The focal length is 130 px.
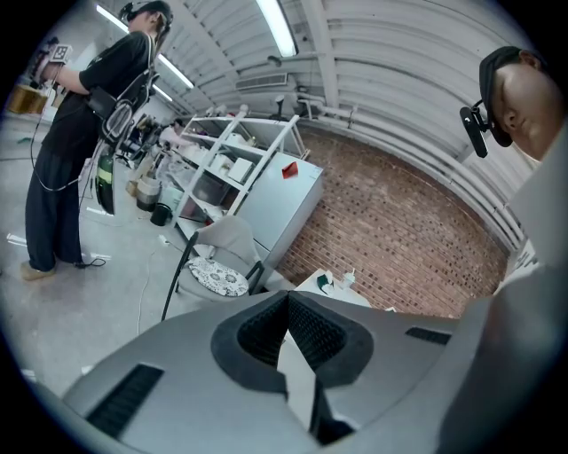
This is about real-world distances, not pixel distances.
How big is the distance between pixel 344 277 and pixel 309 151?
1757 mm

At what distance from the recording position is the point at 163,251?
1.204 metres

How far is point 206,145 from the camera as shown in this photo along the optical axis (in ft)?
7.337

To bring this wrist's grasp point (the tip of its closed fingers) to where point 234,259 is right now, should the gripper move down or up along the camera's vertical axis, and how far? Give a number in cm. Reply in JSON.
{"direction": "down", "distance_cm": 29.1}

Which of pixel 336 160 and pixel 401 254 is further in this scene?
pixel 336 160

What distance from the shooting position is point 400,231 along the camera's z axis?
54.03 inches

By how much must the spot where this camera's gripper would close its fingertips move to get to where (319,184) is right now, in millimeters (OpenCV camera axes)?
(322, -468, 1201)

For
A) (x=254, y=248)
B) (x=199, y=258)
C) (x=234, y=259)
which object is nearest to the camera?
(x=199, y=258)

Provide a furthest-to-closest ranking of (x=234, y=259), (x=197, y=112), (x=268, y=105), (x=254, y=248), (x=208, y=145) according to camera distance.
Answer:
(x=197, y=112)
(x=208, y=145)
(x=268, y=105)
(x=234, y=259)
(x=254, y=248)

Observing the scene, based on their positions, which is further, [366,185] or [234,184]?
[366,185]

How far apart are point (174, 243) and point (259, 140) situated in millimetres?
2074

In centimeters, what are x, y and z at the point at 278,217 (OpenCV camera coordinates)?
(-7.5, -7.2, 120.4)

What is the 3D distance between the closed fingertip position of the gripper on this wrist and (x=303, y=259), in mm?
1656

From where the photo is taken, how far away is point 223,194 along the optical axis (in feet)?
6.982

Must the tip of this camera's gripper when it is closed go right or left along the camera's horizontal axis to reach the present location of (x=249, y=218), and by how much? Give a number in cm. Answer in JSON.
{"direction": "left", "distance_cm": 36.9}

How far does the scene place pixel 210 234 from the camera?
3.031ft

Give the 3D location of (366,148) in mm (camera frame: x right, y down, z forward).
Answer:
(1186, -1153, 1674)

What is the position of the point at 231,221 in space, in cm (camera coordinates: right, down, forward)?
(-45.1, -3.6, 105.0)

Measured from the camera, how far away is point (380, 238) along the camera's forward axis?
1447 mm

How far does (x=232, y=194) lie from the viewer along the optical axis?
86.68 inches

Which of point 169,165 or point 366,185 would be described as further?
point 169,165

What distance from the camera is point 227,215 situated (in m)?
1.031

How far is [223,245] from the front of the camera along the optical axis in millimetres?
1029

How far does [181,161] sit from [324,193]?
2.572 meters

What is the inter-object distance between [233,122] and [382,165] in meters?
2.262

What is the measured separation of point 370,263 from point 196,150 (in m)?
3.175

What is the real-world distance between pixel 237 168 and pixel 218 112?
1.901 m
